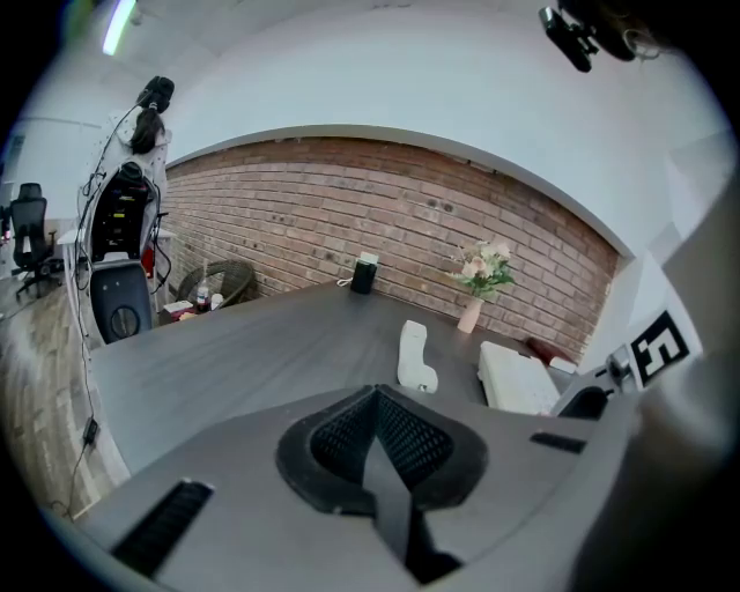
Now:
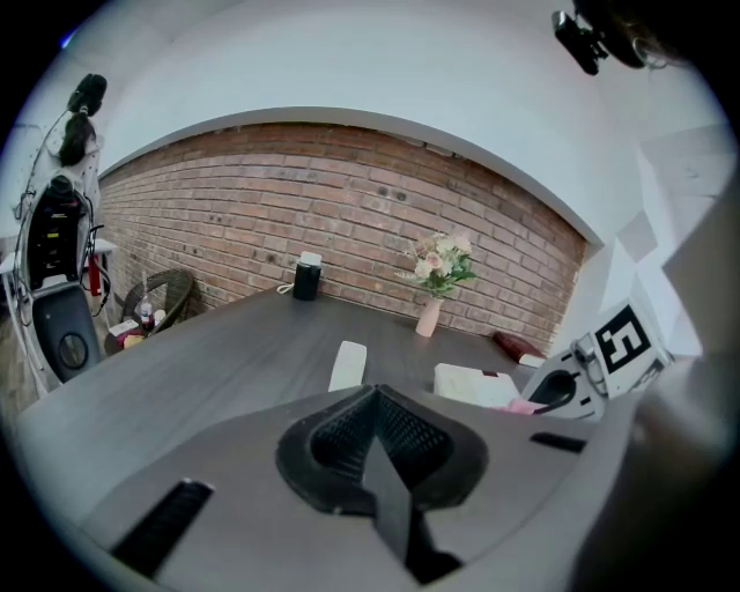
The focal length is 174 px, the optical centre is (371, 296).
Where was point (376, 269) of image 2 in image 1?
[423, 271]
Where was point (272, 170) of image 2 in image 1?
[333, 179]
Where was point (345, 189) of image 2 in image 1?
[398, 199]
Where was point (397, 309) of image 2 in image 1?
[439, 308]
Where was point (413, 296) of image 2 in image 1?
[455, 298]
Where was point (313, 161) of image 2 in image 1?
[371, 173]
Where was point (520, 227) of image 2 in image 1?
[555, 238]
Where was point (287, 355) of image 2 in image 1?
[360, 329]
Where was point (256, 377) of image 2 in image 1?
[341, 340]
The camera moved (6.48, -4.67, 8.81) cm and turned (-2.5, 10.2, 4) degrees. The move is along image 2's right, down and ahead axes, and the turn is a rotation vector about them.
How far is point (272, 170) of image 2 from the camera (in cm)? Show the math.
In image 1: (333, 179)
Lens distortion: too large to triangulate
Depth by eye ≈ 57.8 cm
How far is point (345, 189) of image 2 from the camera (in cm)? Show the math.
In image 1: (398, 199)
Lens distortion: too large to triangulate
Depth by eye ≈ 59.4 cm
